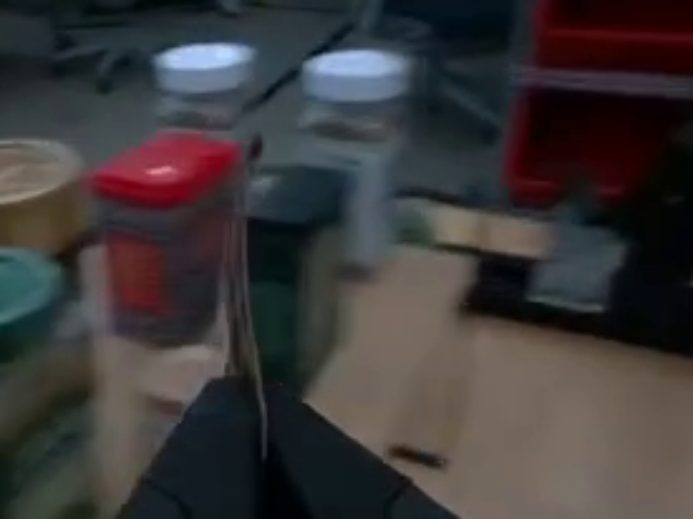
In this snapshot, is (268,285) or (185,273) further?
(185,273)

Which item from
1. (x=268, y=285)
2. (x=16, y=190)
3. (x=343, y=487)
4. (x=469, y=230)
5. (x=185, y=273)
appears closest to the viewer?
(x=343, y=487)

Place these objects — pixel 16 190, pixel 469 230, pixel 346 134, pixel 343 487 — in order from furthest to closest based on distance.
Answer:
pixel 469 230 → pixel 346 134 → pixel 16 190 → pixel 343 487

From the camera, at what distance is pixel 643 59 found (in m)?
1.890

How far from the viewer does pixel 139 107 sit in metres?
3.389

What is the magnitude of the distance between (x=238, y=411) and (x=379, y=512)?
28mm

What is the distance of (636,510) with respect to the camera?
0.509 metres

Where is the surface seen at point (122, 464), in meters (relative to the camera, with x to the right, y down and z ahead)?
(-0.086, 0.079, 0.301)

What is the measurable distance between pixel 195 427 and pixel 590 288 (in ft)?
2.081

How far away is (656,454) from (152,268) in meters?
0.366

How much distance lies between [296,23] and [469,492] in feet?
13.559

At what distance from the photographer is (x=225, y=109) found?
404 millimetres

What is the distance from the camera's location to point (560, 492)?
1.692 ft

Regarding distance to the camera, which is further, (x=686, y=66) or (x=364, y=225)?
(x=686, y=66)

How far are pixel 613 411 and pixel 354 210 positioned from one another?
281 mm

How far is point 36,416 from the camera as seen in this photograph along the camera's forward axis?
214 mm

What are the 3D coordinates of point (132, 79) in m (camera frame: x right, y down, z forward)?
(-0.997, -0.836, 3.688)

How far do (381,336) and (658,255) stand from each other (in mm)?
320

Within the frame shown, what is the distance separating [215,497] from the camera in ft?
0.231

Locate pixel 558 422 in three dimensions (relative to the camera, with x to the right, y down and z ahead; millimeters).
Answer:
(135, 108, 574)

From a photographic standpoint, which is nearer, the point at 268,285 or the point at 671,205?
the point at 268,285

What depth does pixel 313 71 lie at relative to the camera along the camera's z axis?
39.7 centimetres

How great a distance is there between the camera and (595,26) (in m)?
1.939
